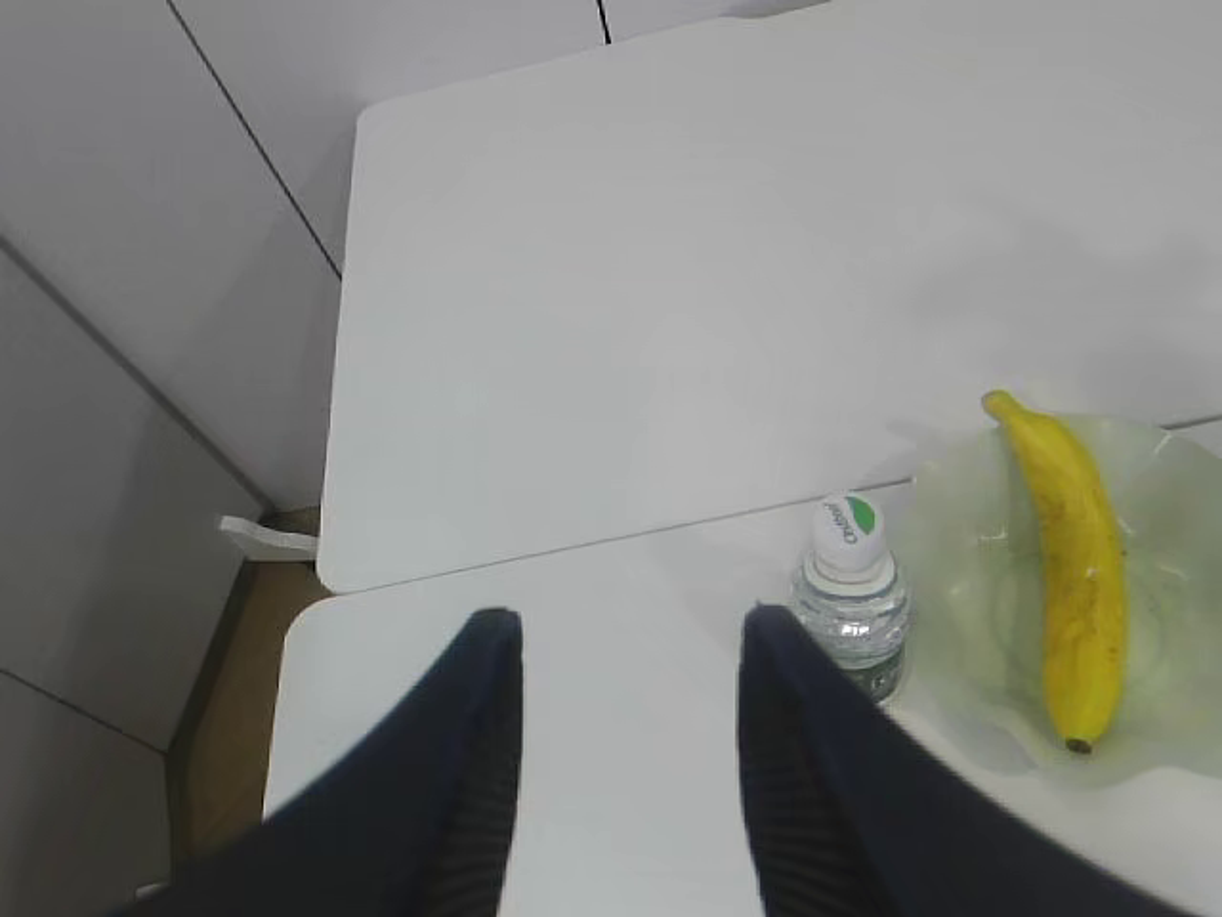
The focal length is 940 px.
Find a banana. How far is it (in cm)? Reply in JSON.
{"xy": [1079, 533], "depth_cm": 53.5}
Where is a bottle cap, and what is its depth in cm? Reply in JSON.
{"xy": [850, 549], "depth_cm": 41.0}
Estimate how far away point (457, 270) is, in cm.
85.3
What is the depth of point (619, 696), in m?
0.578
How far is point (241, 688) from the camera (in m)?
1.418
